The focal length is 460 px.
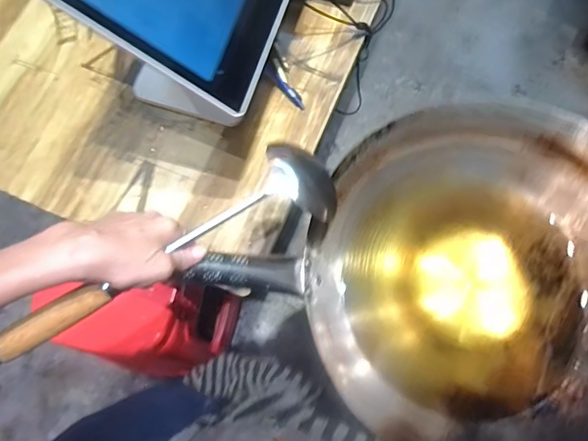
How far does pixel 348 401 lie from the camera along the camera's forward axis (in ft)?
1.454

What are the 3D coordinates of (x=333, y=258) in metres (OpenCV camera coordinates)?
(0.045, 0.044, 0.529)

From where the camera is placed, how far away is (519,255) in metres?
0.558

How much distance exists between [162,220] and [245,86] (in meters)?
0.183

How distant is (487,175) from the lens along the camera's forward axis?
0.563m

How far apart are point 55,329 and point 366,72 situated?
50.34 inches

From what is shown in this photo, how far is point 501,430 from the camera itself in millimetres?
472

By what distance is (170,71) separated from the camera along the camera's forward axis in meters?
0.443

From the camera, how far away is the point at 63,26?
28.74 inches

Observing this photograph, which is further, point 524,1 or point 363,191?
point 524,1

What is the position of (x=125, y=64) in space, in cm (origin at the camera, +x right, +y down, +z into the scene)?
(-26.4, -24.4, 70.8)

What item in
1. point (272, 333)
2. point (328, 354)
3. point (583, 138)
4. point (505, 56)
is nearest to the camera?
point (328, 354)

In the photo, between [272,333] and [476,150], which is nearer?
[476,150]

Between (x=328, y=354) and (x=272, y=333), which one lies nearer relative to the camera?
(x=328, y=354)

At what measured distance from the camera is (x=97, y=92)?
0.698 meters

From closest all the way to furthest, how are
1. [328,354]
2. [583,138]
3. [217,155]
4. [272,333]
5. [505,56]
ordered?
[328,354] → [583,138] → [217,155] → [272,333] → [505,56]

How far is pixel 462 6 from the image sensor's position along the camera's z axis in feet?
4.859

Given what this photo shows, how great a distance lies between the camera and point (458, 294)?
552mm

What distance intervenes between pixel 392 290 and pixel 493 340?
0.124 metres

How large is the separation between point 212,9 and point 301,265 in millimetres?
292

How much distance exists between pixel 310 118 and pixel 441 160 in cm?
21.2

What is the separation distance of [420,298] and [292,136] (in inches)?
11.50

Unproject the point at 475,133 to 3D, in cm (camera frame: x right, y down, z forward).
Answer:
(21.8, -10.4, 55.0)
